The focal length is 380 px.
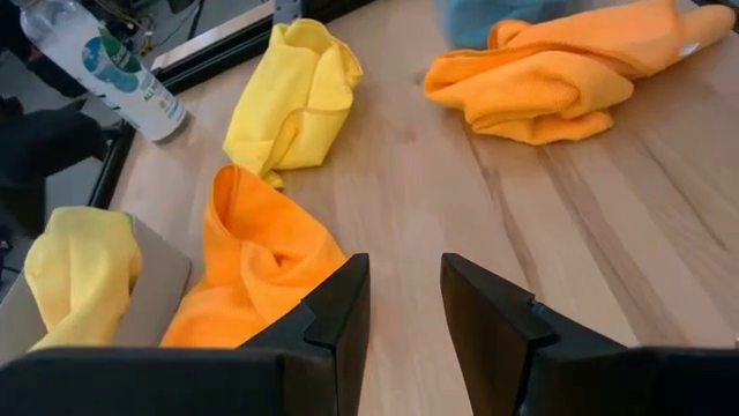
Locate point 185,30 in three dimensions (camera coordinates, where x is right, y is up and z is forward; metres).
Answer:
(-1.601, 1.548, 3.170)

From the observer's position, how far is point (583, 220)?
0.28 metres

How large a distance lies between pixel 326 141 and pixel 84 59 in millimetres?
330

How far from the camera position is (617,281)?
250 millimetres

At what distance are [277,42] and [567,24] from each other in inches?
12.06

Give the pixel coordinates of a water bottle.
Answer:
(104, 69)

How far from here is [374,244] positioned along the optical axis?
1.102ft

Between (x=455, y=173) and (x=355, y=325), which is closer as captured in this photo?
(x=355, y=325)

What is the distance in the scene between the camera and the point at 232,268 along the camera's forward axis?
32.8 cm

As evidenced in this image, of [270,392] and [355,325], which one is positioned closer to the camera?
[270,392]

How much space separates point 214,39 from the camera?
0.69m

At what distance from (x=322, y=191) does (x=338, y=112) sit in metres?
0.08

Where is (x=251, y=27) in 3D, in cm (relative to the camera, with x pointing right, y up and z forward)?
(-20.7, 31.4, 63.3)

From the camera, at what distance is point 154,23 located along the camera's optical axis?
355.0 cm

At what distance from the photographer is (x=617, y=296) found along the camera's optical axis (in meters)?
0.25

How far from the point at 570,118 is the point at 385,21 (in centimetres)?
32.8

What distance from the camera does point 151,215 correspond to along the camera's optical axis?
484mm

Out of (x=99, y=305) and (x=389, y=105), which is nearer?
(x=99, y=305)
